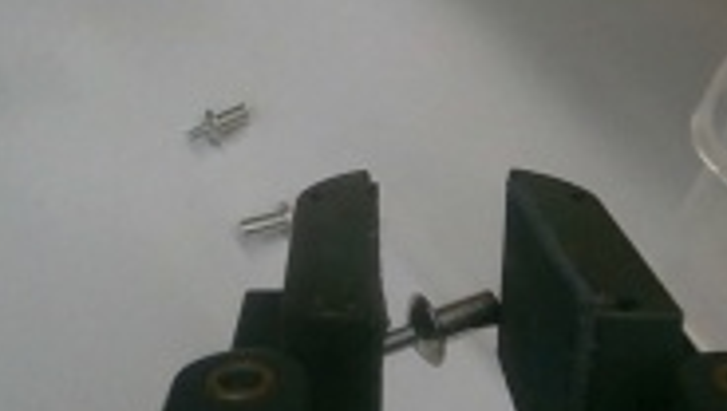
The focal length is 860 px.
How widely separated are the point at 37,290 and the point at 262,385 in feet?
0.532

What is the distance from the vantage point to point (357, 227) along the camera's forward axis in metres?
0.097

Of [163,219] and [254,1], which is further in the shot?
[254,1]

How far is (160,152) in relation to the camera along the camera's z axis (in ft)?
0.746

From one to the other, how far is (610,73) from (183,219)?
0.382 feet

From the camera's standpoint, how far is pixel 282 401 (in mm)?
70

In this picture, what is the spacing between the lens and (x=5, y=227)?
0.734 feet

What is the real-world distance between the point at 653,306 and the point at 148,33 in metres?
0.194

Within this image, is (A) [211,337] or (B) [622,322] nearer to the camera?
(B) [622,322]

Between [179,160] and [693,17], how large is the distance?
14.1 centimetres

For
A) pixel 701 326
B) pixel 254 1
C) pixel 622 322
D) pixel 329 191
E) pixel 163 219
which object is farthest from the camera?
pixel 254 1

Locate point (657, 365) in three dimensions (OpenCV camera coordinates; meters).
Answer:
(0.026, 0.014, 0.077)

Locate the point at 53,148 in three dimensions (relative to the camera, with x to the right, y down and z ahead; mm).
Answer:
(-84, -15, 231)

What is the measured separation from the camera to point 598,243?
89 mm

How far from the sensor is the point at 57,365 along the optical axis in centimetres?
20.9

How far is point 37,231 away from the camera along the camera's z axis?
0.223m

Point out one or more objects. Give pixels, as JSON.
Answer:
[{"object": "small silver rivet-like screw", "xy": [436, 322]}]

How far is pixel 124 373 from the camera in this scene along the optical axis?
20.6 centimetres
